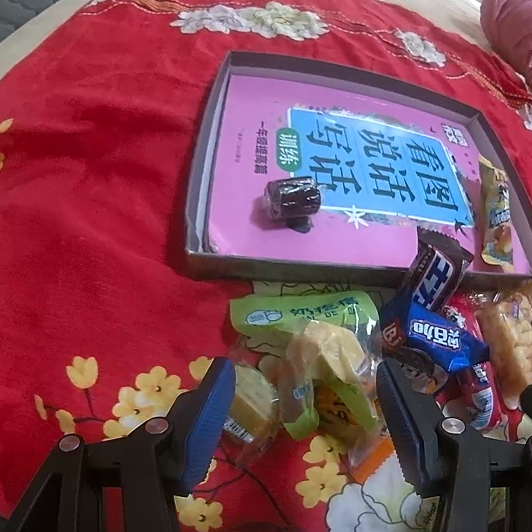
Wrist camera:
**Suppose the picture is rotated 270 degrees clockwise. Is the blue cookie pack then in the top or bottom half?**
top

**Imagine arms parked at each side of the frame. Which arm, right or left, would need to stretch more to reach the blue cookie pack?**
left

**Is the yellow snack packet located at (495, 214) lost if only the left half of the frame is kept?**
yes

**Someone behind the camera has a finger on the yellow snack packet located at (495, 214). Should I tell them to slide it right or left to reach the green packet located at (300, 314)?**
left

